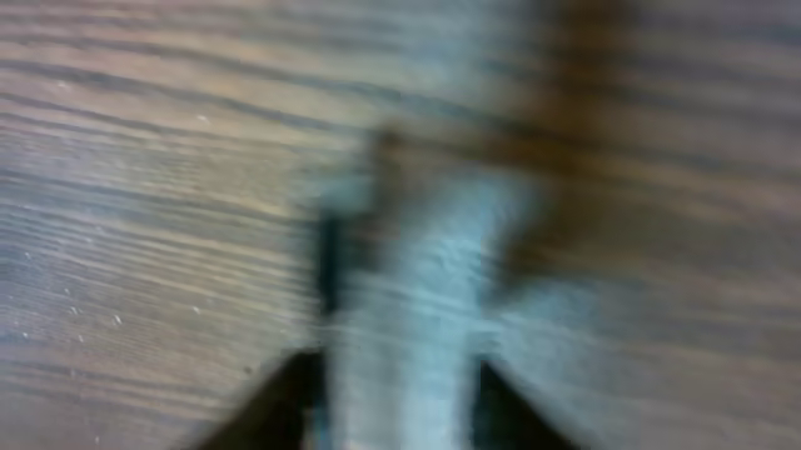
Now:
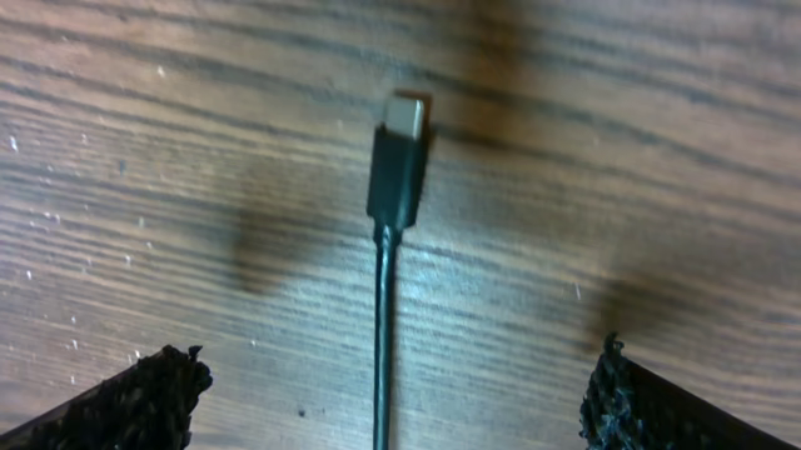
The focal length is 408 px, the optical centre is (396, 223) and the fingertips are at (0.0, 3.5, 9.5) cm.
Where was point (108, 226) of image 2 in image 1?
[68, 215]
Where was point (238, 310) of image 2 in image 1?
[176, 282]
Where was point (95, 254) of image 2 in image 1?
[68, 238]
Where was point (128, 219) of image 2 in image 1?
[80, 208]
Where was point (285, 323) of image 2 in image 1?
[215, 292]
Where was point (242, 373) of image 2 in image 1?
[193, 333]
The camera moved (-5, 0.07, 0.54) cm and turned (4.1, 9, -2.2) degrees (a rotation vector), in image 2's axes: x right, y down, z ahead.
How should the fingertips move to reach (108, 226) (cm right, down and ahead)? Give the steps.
In image 1: (68, 215)
Lens distortion: small
Without the rotation = (68, 215) rotated by (-4.1, -9, 2.2) degrees = (-54, 229)
Parallax in x = -54 − 108 = -162 px
Pixels from centre = -54 − 396 = -450 px
Depth = (focal length × move right − pixels from centre × move ahead) / parallax = (408 × (-5) − (-450) × 0.54) / (-162) = (-2040 − (-243)) / (-162) = -1797 / (-162) = 11.1 cm
Right of the camera ≈ -8.0 cm
Down from the camera ≈ 0.1 cm
From the fingertips = (right, down, depth) − fingertips = (-8.0, 0.1, 11.1) − (0.0, 3.5, 9.5) = (-8.0, -3.4, 1.6) cm
Would the fingertips close on that exact spot? no
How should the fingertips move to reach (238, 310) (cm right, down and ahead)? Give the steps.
In image 1: (176, 282)
Lens distortion: small
Without the rotation = (176, 282) rotated by (-4.1, -9, 2.2) degrees = (78, 309)
Parallax in x = 78 − 238 = -160 px
Pixels from centre = 78 − 396 = -318 px
Depth = (focal length × move right − pixels from centre × move ahead) / parallax = (408 × (-5) − (-318) × 0.54) / (-160) = (-2040 − (-171.72)) / (-160) = -1868.28 / (-160) = 11.7 cm
Right of the camera = (x − centre x) × depth / focal length = (238 − 396) × 11.7 / 408 = -4.5 cm
Down from the camera = (y − centre y) × depth / focal length = (310 − 223) × 11.7 / 408 = 2.5 cm
From the fingertips = (right, down, depth) − fingertips = (-4.5, 2.5, 11.7) − (0.0, 3.5, 9.5) = (-4.5, -1.0, 2.2) cm
Would the fingertips close on that exact spot? no
